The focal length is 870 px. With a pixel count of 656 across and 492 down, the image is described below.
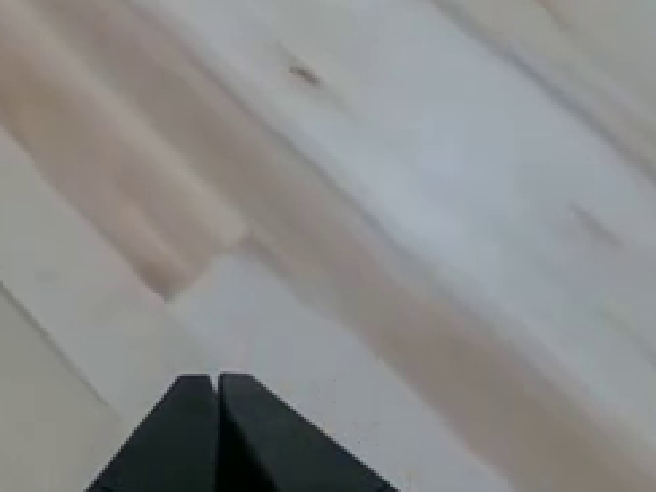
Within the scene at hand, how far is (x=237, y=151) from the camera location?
1.145 feet

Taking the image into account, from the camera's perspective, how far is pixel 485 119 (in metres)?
0.346

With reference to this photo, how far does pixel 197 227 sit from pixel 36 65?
0.340 ft

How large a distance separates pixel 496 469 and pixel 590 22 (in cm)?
16.6

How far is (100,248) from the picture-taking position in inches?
13.55

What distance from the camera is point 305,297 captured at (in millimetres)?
336

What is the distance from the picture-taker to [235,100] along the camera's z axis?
1.160 ft

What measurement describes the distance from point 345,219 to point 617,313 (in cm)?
9.8

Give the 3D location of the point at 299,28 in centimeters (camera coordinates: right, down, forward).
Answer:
(-1.3, -8.7, 35.8)

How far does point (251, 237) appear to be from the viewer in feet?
1.122

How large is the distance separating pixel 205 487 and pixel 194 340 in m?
0.264

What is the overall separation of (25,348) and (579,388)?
0.206 meters

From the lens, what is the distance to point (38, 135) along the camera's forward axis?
1.166 feet

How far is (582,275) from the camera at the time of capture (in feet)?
1.093

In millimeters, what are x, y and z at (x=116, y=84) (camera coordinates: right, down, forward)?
(-89, -68, 358)

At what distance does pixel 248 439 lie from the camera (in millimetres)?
85

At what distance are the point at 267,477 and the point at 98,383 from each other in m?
0.273

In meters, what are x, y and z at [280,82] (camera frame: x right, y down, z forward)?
(-0.020, -0.065, 0.354)
